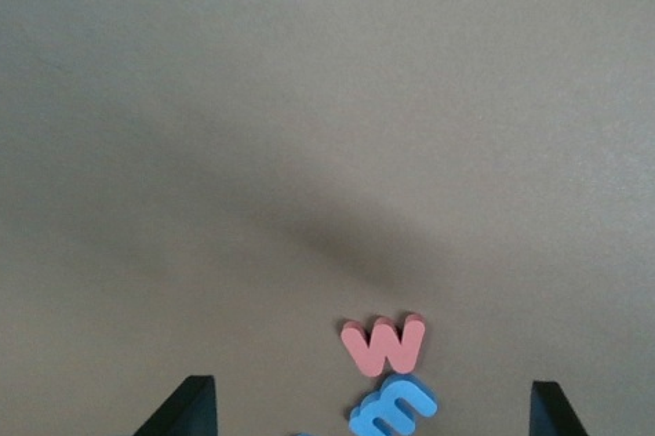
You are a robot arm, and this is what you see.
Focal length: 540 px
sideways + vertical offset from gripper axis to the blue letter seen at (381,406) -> 0.2 centimetres to the left / 3.3 centimetres down
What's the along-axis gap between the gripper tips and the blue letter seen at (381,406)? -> Around 7.0 centimetres
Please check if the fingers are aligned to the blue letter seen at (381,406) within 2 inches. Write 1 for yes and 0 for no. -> 1
